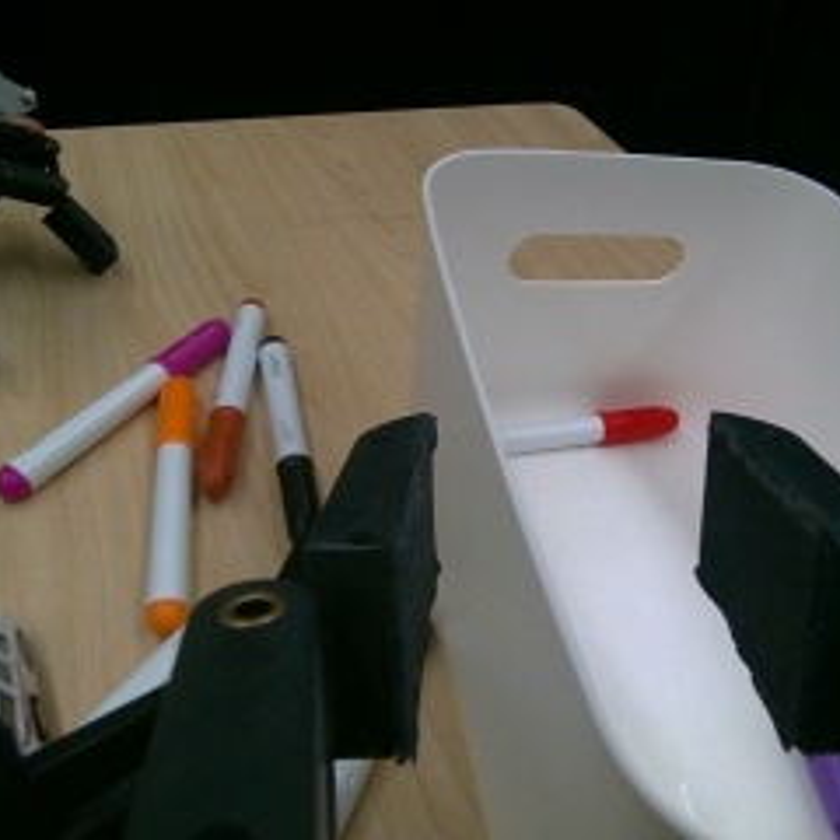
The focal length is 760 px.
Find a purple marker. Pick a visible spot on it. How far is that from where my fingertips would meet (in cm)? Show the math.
Where the fingertips would meet: at (566, 465), depth ≈ 11.2 cm
Purple marker: at (19, 477), depth ≈ 31.0 cm
Ahead = object depth - fingertip depth = 31.0 - 11.2 = 19.8 cm
Right of the fingertips ≈ -20.9 cm
Down from the fingertips ≈ 1.7 cm
Total distance = sqrt(ahead^2 + right^2 + down^2) = sqrt(19.8^2 + (-20.9)^2 + 1.7^2) = 28.8 cm
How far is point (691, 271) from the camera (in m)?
0.35
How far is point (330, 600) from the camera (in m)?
0.07
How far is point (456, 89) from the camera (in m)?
1.15
